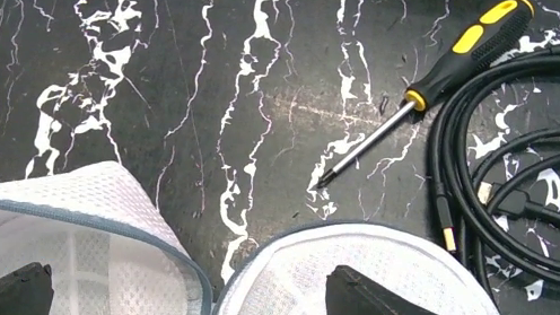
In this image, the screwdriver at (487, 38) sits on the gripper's right.
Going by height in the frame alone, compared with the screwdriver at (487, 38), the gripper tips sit lower.
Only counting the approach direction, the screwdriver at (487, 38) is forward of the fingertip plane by 7 in.
